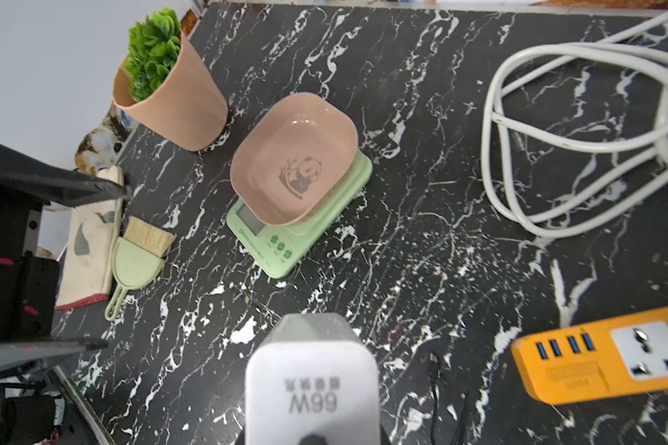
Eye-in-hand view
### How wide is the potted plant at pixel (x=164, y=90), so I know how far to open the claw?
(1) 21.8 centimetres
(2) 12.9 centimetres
2

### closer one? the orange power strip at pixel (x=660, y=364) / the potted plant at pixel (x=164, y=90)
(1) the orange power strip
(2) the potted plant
1

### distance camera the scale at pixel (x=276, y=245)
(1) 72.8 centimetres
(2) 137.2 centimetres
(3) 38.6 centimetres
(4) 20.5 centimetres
3

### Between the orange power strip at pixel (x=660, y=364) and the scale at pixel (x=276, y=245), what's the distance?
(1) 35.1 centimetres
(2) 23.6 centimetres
1

